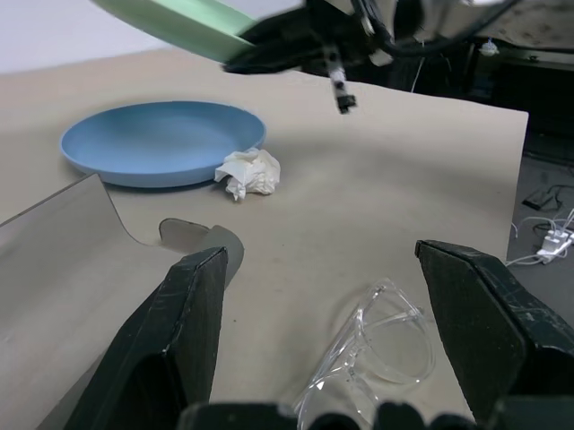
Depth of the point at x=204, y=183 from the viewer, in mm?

280 mm

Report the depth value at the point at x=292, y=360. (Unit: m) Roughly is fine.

0.15 m

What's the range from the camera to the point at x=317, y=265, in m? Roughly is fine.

0.21 m

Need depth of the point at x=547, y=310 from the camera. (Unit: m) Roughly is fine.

0.06 m

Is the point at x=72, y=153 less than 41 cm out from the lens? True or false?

true

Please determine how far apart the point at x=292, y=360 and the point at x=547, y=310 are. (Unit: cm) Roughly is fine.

11 cm

